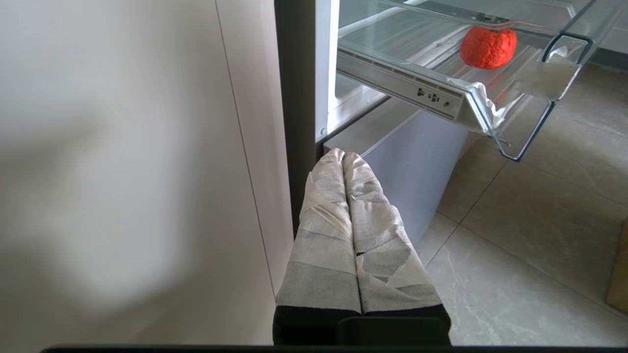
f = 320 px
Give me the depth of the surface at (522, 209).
1.27 meters or so.
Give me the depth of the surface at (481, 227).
1.23 meters or so.
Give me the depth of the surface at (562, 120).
1.60 meters or so.
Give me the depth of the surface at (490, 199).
1.31 meters or so.
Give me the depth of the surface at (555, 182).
1.36 meters or so.
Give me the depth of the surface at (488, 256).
1.15 meters or so.
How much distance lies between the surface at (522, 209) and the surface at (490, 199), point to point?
Just about 0.12 meters.
